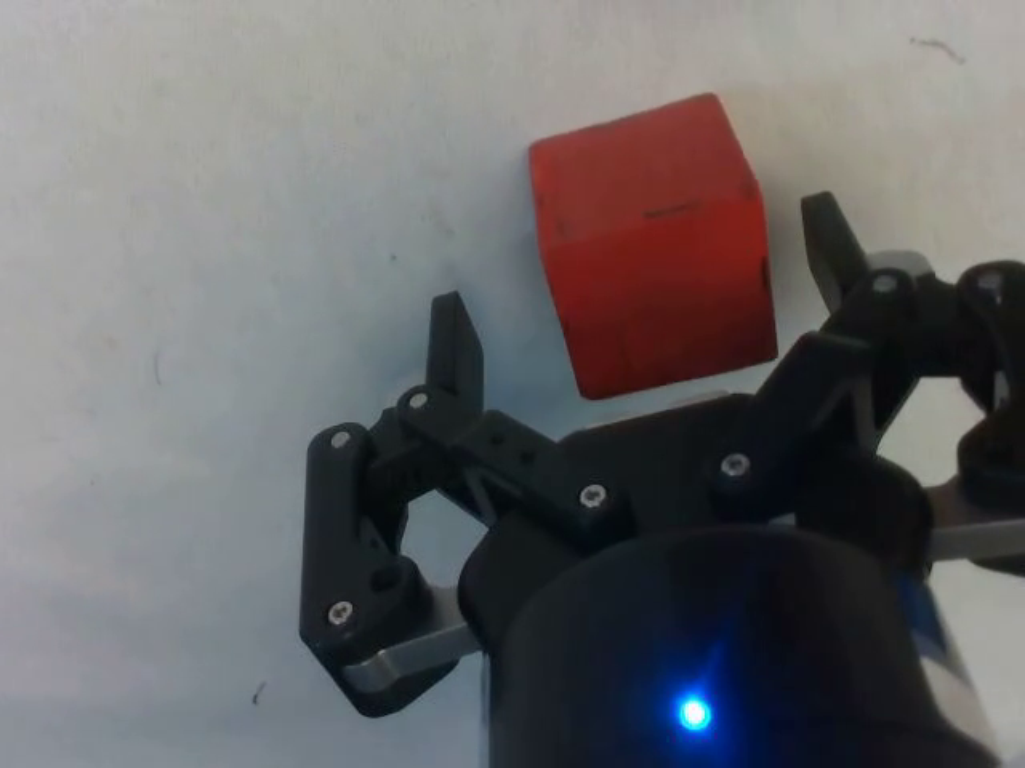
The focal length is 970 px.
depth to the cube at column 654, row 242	21.1 centimeters
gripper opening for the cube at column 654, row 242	4.8 centimeters
